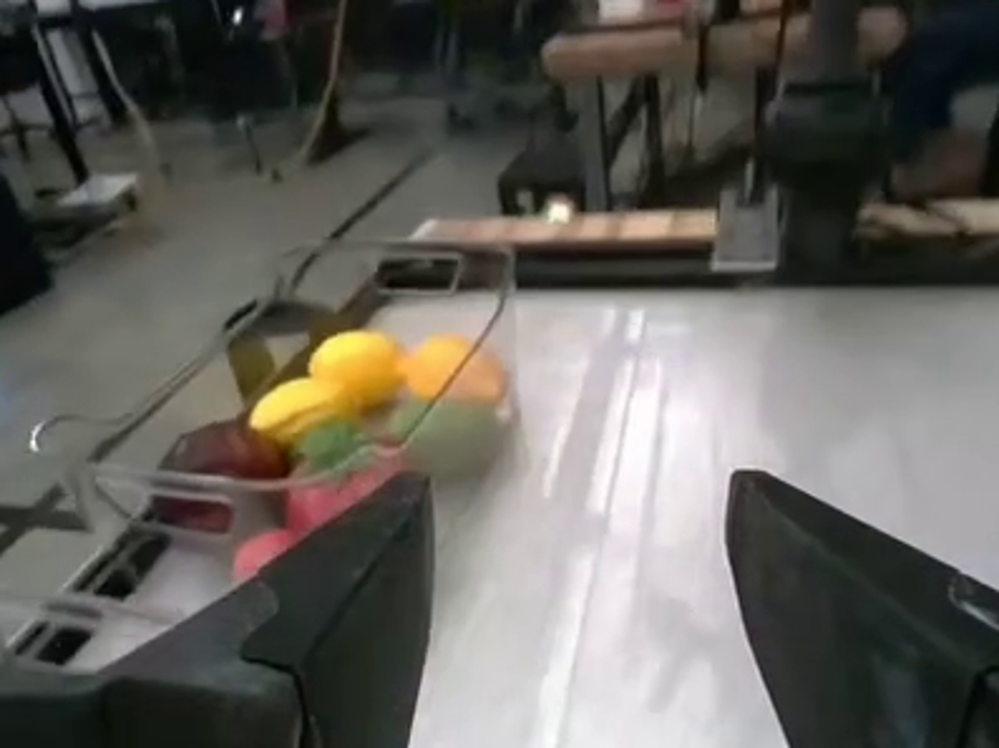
Q1. In this wrist-cam shot, is the yellow lemon seen at (356, 358) right of the fingers? (Y/N)
A1. N

Q2. What advance is still needed to bring the fingertips level with the yellow lemon seen at (356, 358)? Answer in inches.
A2. 16.2

